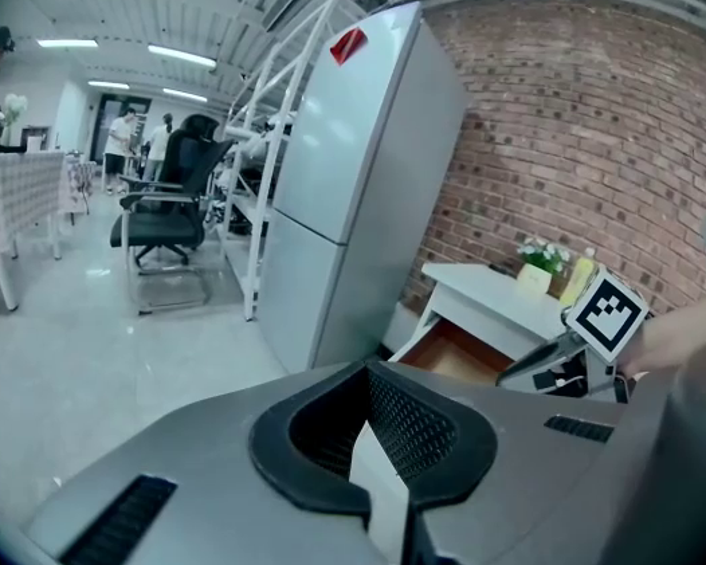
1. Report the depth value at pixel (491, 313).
About 13.0 inches
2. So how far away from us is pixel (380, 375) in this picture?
About 3.6 inches
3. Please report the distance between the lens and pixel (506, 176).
About 26.4 inches
